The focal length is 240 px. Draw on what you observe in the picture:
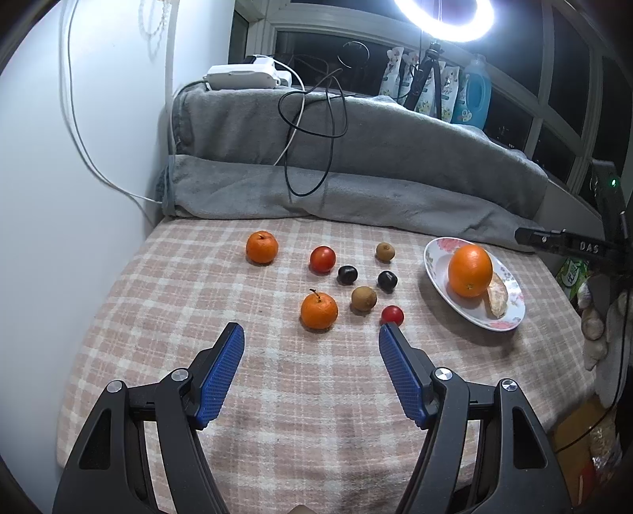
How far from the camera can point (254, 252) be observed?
0.287 meters

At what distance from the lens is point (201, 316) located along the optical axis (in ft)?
0.752

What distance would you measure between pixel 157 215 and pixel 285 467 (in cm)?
41.7

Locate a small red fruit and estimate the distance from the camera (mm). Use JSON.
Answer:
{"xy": [393, 314], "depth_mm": 237}

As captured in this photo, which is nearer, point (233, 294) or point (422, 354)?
point (422, 354)

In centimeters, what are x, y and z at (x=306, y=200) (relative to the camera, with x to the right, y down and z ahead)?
(-0.8, -9.6, 37.1)

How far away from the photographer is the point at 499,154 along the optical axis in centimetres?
34.0

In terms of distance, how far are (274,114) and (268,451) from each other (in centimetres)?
42.3

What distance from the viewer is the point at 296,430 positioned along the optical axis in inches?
6.20

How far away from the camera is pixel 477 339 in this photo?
9.30 inches

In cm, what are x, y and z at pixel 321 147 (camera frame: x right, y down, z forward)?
(1.5, -18.8, 36.9)

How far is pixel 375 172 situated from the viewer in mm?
394

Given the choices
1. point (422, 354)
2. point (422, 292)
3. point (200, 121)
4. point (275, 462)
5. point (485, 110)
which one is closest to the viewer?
point (422, 354)

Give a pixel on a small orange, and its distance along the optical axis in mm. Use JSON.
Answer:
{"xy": [319, 311], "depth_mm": 226}

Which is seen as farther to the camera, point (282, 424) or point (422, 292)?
point (422, 292)

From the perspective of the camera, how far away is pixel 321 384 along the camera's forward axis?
0.631 feet

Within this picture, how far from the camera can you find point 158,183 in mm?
321

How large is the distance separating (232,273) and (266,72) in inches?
12.88

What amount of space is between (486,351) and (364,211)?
0.911ft
